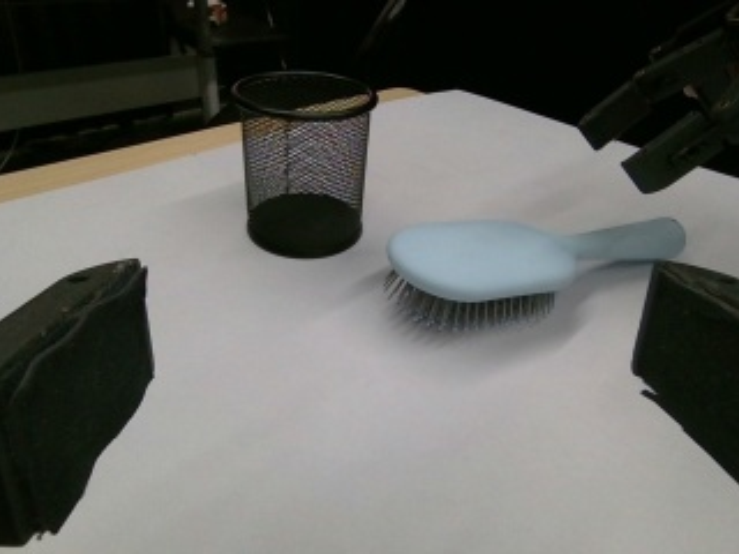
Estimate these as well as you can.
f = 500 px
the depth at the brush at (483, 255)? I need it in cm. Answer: 28.9
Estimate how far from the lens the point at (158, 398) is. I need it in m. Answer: 0.237
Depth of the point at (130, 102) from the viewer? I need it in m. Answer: 1.623
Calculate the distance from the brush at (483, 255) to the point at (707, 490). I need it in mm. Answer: 152
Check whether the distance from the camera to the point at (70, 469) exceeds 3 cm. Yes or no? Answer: Yes.
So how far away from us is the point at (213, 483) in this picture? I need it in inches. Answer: 8.0
